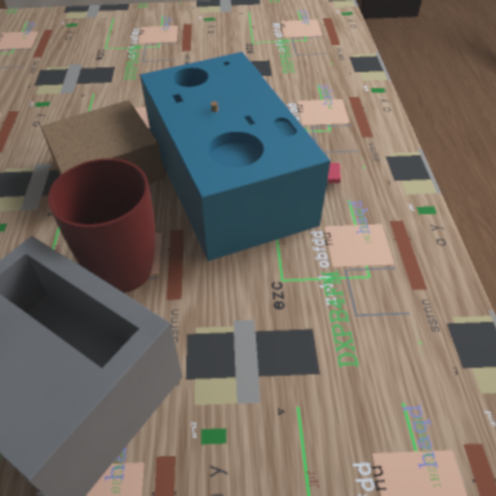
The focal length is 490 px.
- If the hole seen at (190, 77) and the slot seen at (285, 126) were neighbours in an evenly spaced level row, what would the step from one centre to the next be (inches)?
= 4.2
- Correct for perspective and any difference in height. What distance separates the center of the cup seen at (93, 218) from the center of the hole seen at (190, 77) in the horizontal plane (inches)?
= 6.5
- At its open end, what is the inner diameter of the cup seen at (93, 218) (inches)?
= 2.4
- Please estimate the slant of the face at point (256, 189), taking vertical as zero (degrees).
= 1
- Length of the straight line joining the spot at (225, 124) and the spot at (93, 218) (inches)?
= 4.9
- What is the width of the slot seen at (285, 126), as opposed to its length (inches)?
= 0.5
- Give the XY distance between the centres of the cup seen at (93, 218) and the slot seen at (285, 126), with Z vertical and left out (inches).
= 6.0
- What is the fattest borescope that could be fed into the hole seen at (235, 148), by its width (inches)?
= 1.6
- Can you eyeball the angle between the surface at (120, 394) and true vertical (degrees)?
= 0
